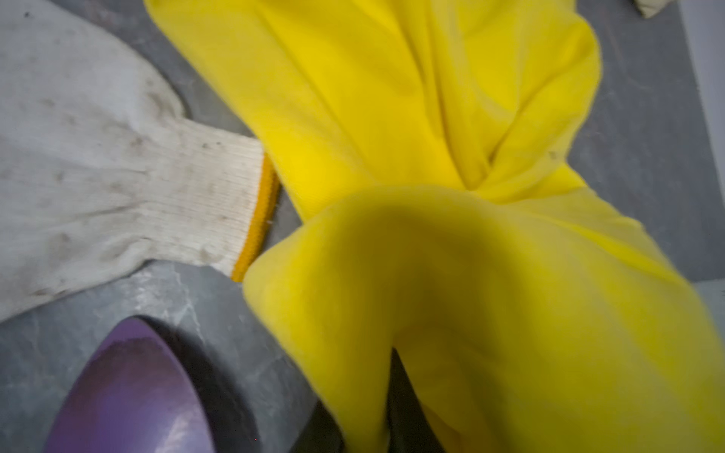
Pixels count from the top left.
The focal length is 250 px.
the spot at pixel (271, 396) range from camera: 134 mm
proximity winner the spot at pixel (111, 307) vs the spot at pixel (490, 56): the spot at pixel (111, 307)
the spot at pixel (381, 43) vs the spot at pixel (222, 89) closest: the spot at pixel (222, 89)
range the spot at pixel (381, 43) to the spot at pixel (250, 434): 211 mm
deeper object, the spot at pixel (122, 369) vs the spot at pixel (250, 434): the spot at pixel (250, 434)
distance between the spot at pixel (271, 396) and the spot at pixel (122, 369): 67 mm
